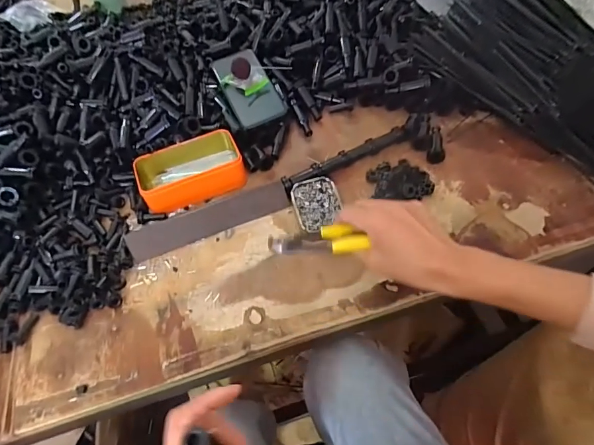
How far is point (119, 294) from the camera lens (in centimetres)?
46.2

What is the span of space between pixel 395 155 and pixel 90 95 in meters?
0.505

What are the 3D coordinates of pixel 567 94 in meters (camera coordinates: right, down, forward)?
(0.361, -0.168, 0.530)

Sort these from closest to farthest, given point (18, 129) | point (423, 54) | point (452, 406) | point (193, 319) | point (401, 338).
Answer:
1. point (193, 319)
2. point (18, 129)
3. point (423, 54)
4. point (452, 406)
5. point (401, 338)

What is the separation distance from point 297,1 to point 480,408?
807 mm

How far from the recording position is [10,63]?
24.36 inches

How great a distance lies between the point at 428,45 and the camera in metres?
0.617

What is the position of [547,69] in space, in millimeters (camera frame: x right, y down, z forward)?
(349, -210, 557)

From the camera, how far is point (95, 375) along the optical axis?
1.337ft

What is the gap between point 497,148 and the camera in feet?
1.805

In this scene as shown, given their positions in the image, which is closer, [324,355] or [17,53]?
[324,355]

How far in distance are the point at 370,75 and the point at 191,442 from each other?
0.569 metres

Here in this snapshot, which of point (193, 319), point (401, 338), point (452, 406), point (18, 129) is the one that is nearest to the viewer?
point (193, 319)

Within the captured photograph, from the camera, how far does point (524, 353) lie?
23.99 inches

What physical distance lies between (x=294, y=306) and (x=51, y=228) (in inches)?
13.55

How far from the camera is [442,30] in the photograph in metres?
0.639

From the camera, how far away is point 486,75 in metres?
0.575

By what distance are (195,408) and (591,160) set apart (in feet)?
1.806

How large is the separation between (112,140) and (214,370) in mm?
367

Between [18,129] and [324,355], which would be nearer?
[324,355]

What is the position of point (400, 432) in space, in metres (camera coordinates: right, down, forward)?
(0.119, 0.242, 0.420)

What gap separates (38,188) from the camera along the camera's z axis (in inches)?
21.18

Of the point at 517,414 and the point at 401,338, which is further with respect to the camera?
the point at 401,338
